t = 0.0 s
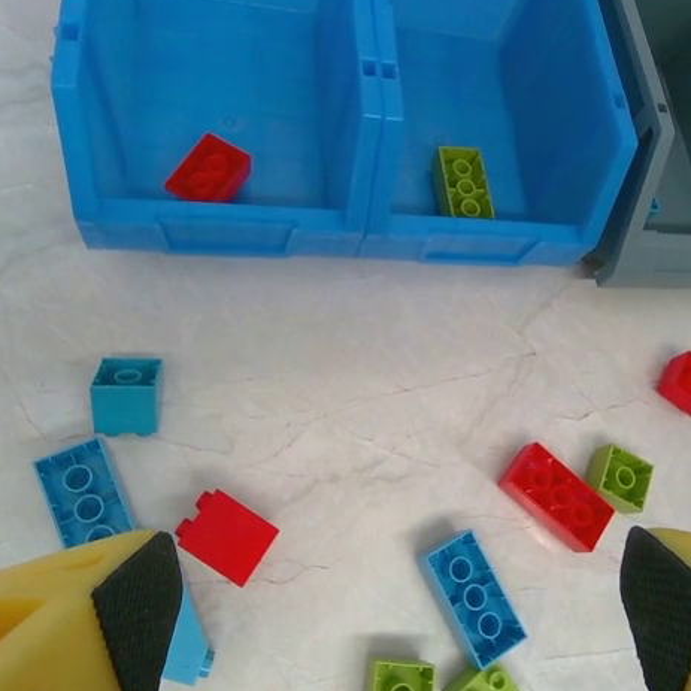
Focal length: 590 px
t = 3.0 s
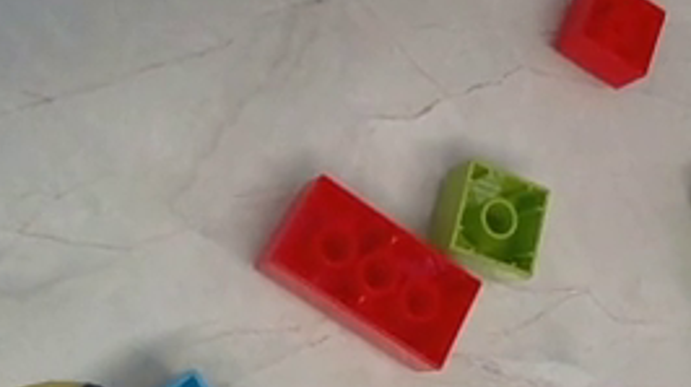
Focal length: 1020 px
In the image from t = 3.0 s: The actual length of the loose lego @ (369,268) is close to 0.066 m.
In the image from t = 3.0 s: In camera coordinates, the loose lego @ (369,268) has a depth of 0.314 m.
